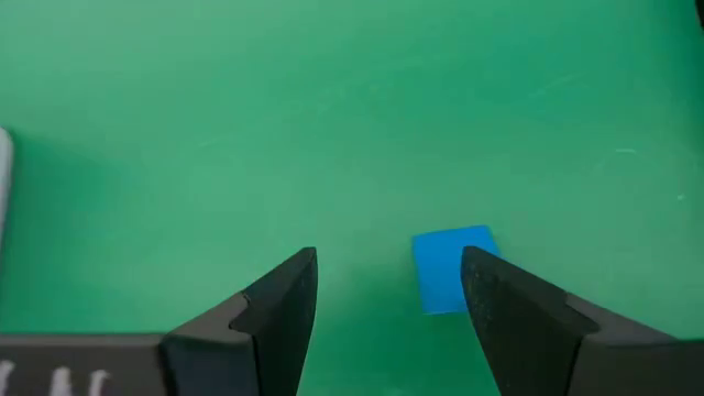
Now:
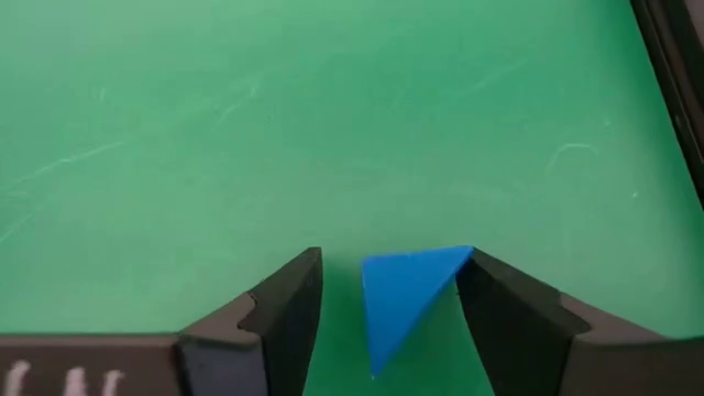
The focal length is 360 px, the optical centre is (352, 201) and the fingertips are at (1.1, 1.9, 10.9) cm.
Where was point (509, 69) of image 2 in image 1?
[571, 77]
